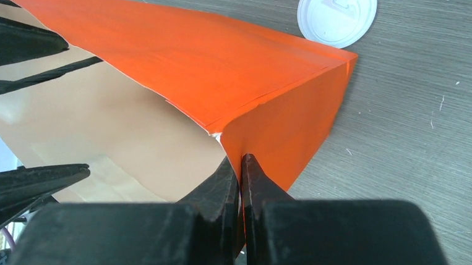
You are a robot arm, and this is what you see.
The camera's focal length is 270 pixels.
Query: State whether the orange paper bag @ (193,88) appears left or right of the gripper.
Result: I'd say left.
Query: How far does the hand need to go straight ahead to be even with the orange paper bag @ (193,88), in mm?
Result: 15 mm along the approach axis.
